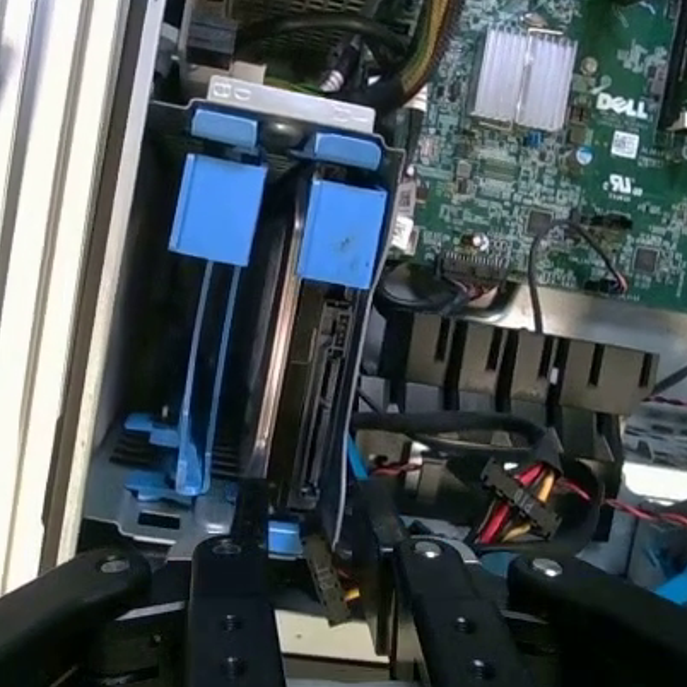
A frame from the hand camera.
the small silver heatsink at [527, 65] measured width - 0.04 metres
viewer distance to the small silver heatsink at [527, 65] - 0.31 metres
